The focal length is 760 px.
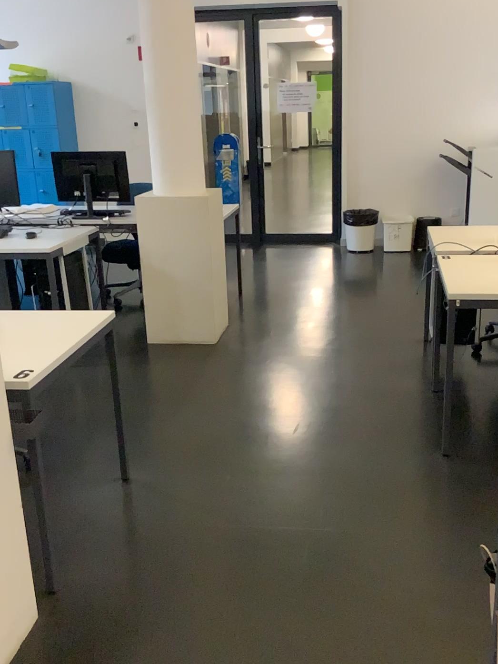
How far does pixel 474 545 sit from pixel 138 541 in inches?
46.7

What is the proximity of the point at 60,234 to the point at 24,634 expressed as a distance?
3077mm

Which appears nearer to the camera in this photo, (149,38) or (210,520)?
(210,520)

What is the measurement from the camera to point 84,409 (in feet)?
12.9

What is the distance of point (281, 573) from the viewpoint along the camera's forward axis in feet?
8.18

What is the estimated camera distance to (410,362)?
4.45 metres

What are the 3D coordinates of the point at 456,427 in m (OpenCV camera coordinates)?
(0.90, 0.41, 3.26)

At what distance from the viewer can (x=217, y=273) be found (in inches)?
195

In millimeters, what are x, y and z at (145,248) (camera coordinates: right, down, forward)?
(-662, -534, 4922)

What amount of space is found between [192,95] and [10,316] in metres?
2.35

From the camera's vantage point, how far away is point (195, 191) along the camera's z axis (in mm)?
4810

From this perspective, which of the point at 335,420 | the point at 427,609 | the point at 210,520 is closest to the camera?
the point at 427,609

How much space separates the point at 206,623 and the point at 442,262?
2.06 metres

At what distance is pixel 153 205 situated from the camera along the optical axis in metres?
4.84

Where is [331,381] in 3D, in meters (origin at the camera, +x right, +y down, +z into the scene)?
(0.46, 0.27, 4.20)

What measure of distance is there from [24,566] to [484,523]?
1.62 metres

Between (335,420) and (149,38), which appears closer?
(335,420)

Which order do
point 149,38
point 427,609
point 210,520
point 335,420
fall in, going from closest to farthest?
1. point 427,609
2. point 210,520
3. point 335,420
4. point 149,38

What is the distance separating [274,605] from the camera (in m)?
2.33

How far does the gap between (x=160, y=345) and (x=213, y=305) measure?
0.43 meters

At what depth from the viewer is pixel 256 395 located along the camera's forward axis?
405 centimetres

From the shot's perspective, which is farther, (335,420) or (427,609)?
(335,420)

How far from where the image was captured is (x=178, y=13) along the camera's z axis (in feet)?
14.9
